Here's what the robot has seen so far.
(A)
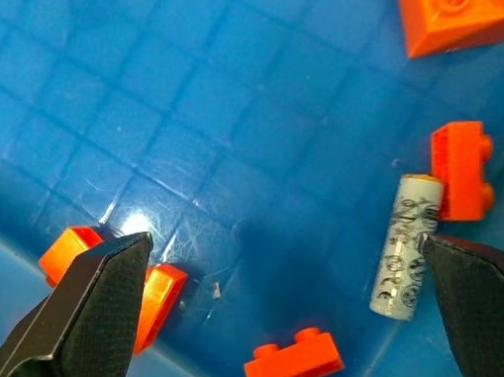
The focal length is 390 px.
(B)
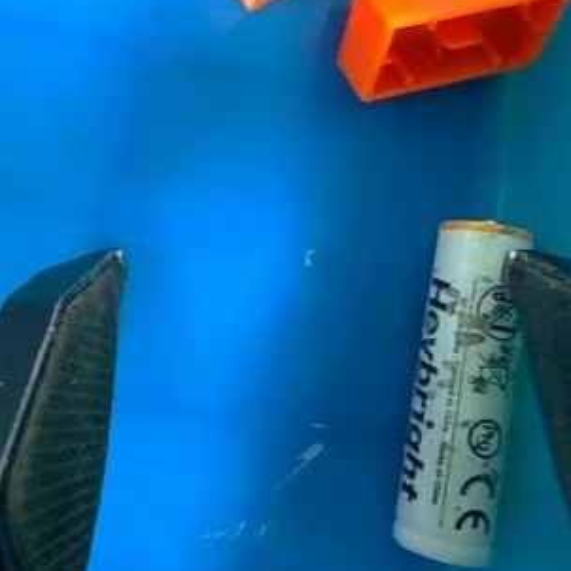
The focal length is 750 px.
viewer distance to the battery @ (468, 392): 11.2 centimeters
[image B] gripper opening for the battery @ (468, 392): 1.4 centimeters
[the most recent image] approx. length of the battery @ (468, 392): 5.2 centimeters
